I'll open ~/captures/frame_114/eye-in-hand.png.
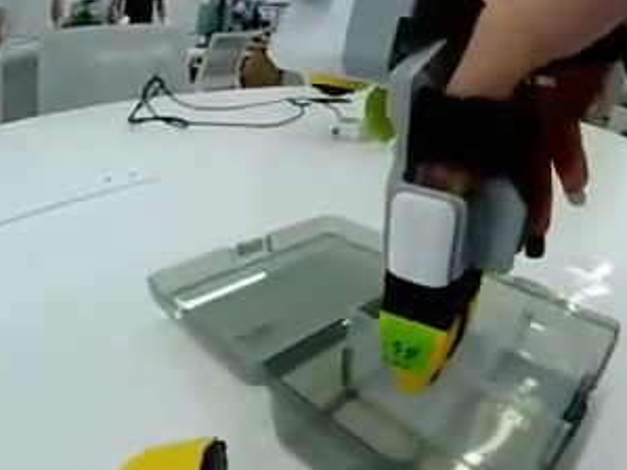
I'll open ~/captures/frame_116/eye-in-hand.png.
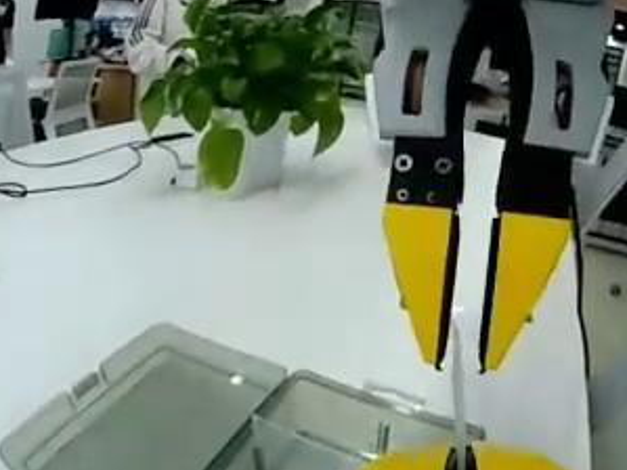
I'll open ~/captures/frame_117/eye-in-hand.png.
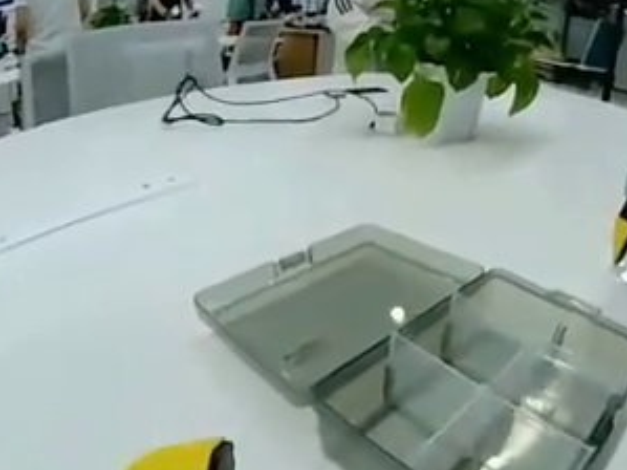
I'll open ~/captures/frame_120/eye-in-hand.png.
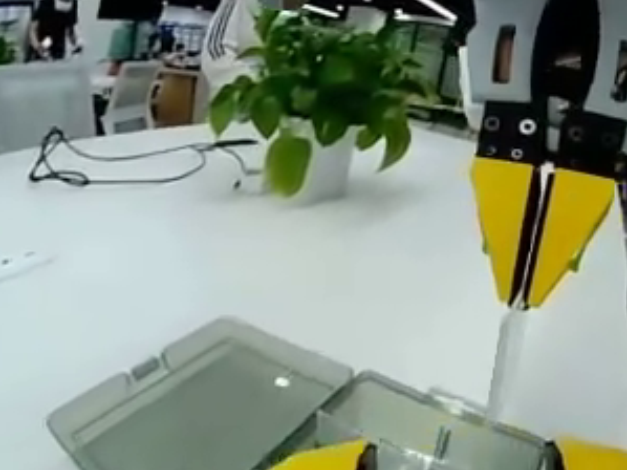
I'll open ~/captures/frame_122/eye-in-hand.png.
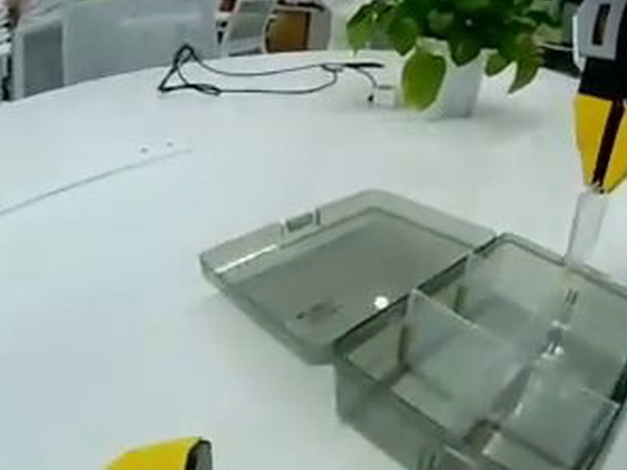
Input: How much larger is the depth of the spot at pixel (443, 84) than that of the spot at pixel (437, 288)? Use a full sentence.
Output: The depth of the spot at pixel (443, 84) exceeds that of the spot at pixel (437, 288) by 410 mm.
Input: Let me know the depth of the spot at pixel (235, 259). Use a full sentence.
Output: The scene depth at the spot at pixel (235, 259) is 272 mm.
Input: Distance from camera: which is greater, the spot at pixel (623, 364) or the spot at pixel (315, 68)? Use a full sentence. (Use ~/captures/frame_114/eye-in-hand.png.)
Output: Of the spot at pixel (623, 364) and the spot at pixel (315, 68), the one with the larger depth is the spot at pixel (623, 364).
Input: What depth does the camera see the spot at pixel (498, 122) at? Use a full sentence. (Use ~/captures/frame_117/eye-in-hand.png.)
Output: The spot at pixel (498, 122) appears at a camera distance of 874 mm.
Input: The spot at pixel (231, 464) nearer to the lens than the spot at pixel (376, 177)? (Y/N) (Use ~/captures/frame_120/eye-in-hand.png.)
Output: Y
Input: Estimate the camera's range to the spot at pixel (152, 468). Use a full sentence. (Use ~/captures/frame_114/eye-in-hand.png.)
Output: The distance between the lens and the spot at pixel (152, 468) is 93 mm.
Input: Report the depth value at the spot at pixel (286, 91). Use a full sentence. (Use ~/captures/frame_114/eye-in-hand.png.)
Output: The distance from the camera to the spot at pixel (286, 91) is 1195 mm.
